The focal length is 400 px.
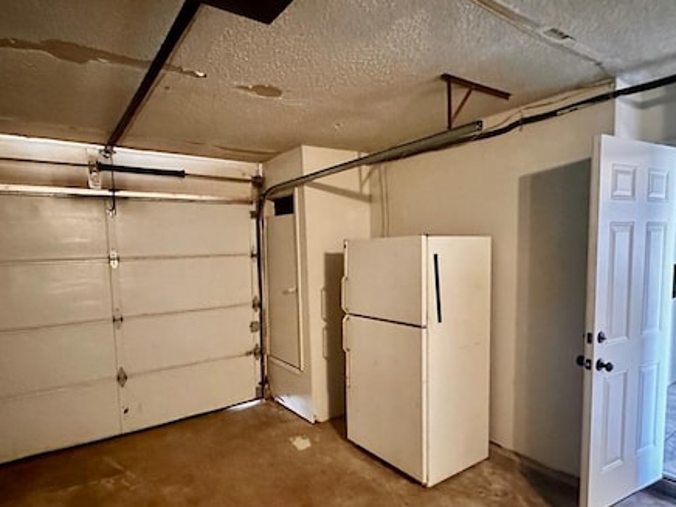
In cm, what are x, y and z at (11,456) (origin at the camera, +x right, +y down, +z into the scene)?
(-257, 159, 278)

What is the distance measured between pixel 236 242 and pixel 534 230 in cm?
264

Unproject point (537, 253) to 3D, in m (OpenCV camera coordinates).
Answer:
(1.32, 0.02, 2.77)

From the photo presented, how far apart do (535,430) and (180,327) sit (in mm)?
3050

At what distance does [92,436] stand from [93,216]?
188 cm

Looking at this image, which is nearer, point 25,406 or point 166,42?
point 166,42

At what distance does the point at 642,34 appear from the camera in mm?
2004

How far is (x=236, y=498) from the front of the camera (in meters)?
2.40

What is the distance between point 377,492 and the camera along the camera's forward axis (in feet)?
8.08

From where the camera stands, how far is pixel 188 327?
3670 millimetres

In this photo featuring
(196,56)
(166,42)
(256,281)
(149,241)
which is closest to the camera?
(166,42)

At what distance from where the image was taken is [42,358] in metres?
2.96

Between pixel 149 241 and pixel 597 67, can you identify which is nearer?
pixel 597 67

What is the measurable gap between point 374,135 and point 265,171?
126 cm

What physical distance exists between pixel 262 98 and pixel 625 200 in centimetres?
214

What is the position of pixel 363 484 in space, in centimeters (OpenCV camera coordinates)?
(16, 156, 255)

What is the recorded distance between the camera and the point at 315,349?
354cm

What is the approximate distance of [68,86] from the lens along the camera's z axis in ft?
7.06

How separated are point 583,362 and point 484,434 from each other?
1.00 meters

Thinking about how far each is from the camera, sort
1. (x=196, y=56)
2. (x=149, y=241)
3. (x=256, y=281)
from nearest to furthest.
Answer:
1. (x=196, y=56)
2. (x=149, y=241)
3. (x=256, y=281)

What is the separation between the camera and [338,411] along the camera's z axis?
369 cm

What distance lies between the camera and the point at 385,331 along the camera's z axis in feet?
9.12

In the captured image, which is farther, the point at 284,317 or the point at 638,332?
the point at 284,317
